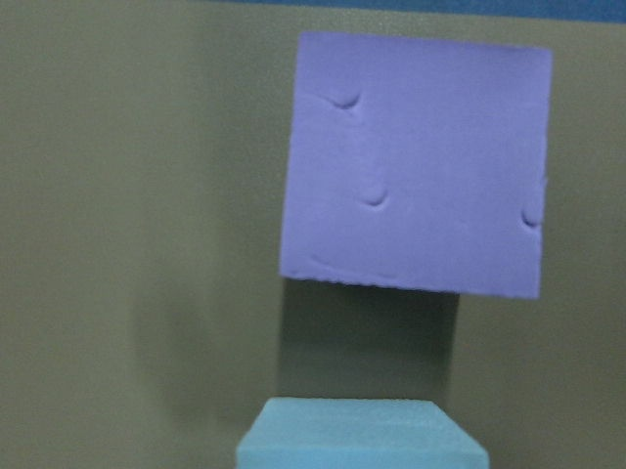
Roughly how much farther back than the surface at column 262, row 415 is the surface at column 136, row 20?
1.4 inches
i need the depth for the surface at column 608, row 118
6.5 inches
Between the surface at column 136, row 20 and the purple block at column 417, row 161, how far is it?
5.1 inches
